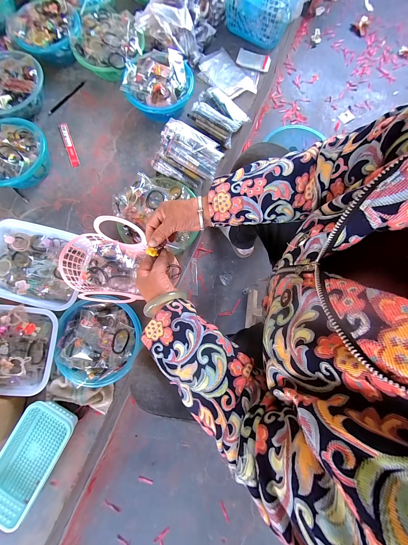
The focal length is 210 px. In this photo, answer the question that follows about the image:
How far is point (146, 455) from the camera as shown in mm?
721

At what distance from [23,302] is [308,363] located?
2.251ft

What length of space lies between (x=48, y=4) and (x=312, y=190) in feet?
3.698

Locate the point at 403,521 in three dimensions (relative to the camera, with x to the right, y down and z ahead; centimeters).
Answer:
(10.1, 12.6, 10.7)

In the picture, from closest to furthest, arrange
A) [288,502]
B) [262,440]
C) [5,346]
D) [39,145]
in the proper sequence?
[288,502], [262,440], [5,346], [39,145]

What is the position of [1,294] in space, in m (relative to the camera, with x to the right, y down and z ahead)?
(-0.544, 0.059, 0.568)

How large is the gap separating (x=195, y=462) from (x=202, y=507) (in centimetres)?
13.6

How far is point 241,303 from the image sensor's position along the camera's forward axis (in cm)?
81.5

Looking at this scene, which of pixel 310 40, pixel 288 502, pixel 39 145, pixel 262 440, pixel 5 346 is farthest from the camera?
pixel 310 40

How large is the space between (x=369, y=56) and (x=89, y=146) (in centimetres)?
142.7

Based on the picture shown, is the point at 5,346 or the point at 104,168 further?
the point at 104,168

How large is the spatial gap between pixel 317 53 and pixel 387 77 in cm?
36.2

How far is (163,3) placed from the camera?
2.328ft

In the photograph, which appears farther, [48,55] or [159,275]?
[48,55]

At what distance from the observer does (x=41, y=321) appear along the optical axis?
0.555m

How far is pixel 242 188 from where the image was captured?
339mm

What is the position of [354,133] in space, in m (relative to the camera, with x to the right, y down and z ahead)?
(0.198, -0.182, 0.277)

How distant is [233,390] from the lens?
271 millimetres

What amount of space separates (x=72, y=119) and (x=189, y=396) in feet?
3.192

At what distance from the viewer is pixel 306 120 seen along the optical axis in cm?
99.2

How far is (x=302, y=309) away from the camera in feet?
0.742

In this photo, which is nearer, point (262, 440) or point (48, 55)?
point (262, 440)

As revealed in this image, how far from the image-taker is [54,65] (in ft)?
2.558
